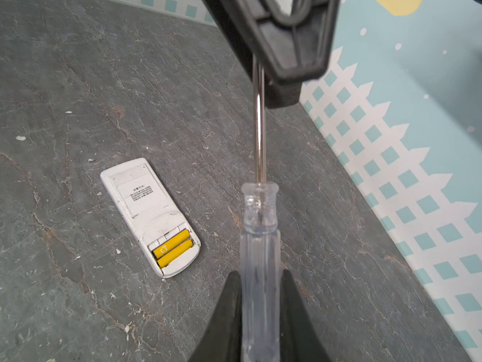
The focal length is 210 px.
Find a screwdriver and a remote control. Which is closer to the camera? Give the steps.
Screwdriver: at (259, 220), depth ≈ 8.5 cm
Remote control: at (145, 206), depth ≈ 26.1 cm
Depths: 8.5 < 26.1
Closer: screwdriver
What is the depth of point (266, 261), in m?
0.08
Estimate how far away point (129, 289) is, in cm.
22.6
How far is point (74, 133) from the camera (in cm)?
28.3
